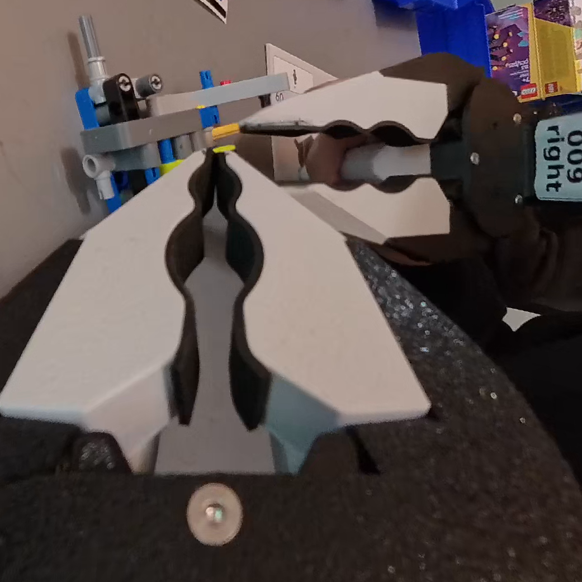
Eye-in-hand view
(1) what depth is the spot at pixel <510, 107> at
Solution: 8.9 inches
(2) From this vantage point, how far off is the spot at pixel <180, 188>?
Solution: 4.2 inches
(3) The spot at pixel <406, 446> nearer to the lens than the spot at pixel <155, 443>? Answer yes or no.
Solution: yes
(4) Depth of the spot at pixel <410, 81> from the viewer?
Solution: 7.3 inches
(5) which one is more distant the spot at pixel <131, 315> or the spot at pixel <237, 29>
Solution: the spot at pixel <237, 29>
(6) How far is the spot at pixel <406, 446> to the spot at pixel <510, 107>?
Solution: 8.3 inches
